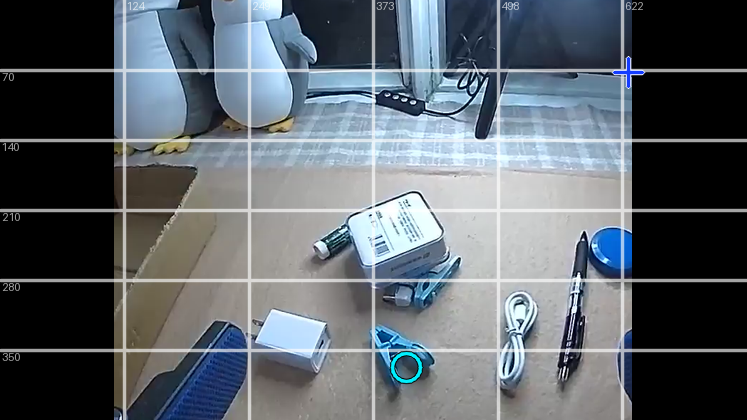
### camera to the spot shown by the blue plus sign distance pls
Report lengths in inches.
approximately 21.5 in

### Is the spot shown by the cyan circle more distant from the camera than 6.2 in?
yes

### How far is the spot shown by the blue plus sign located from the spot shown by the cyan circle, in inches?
approximately 20.9 in

